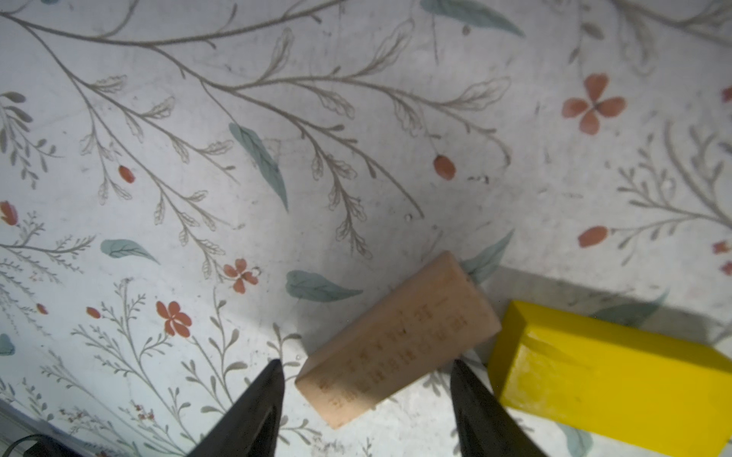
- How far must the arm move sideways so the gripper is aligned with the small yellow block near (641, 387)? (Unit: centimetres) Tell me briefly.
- Best guess: 7.9 cm right.
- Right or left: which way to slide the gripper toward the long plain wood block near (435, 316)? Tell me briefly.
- Looks like right.
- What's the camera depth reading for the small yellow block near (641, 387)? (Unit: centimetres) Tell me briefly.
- Roughly 7.3 cm.
